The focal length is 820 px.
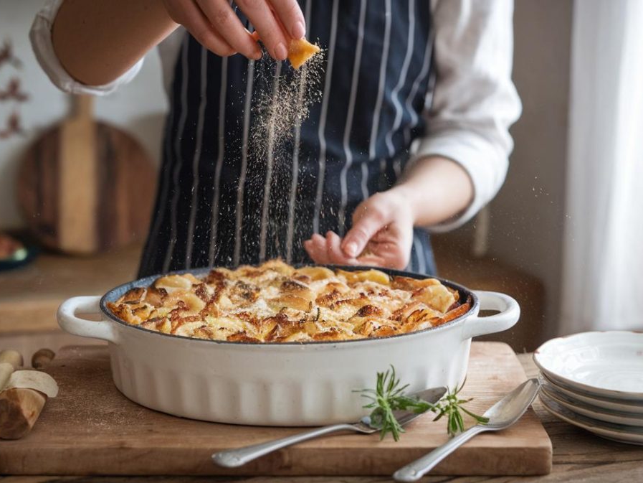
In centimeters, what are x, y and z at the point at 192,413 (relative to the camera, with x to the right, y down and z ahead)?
(-14, 18, 88)

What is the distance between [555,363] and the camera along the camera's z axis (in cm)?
96

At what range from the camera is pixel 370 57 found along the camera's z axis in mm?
1420

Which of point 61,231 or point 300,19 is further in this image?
point 61,231

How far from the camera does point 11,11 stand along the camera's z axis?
8.10ft

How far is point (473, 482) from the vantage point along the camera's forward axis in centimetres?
80

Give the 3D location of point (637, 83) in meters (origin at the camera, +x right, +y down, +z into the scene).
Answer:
(0.80, -0.40, 2.12)

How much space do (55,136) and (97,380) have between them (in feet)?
5.60

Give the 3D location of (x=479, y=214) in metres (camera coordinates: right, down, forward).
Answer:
(0.46, -0.08, 2.40)

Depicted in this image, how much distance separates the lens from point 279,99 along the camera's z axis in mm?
1296

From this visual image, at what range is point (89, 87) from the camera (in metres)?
1.31

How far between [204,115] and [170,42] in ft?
0.49

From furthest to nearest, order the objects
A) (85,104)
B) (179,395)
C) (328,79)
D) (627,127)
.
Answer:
1. (85,104)
2. (627,127)
3. (328,79)
4. (179,395)

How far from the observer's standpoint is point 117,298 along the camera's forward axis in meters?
1.04

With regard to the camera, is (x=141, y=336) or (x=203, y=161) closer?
(x=141, y=336)

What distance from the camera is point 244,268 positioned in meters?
1.21

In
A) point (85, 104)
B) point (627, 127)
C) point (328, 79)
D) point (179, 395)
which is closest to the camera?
point (179, 395)

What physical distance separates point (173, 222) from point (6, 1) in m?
1.41

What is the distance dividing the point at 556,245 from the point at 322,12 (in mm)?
1239

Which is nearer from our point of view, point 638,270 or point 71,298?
point 71,298

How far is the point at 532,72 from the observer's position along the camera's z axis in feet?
7.43

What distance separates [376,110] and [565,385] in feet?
2.30

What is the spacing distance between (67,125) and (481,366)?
72.7 inches
